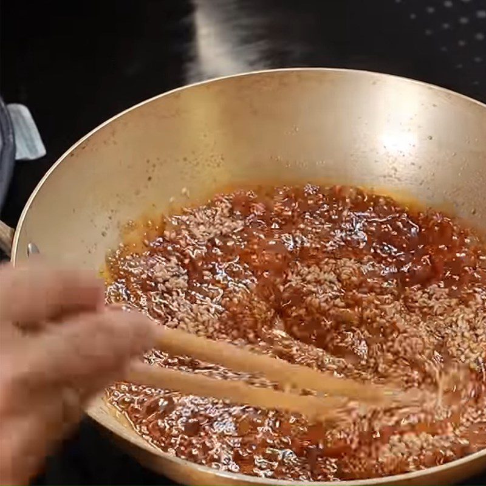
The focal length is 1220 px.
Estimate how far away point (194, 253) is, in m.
0.815
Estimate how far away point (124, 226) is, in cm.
83.7
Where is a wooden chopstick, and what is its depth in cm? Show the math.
Pixel: (268, 366)
Endpoints: (157, 337), (388, 399)
Span in the image = √((388 − 157)² + (399 − 337)²) = 239 px
Physical span ≈ 13.0 cm
Distance = focal length × physical span / span in the image = 1220 × 13.0 / 239 = 66.4 cm
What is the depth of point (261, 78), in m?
0.851
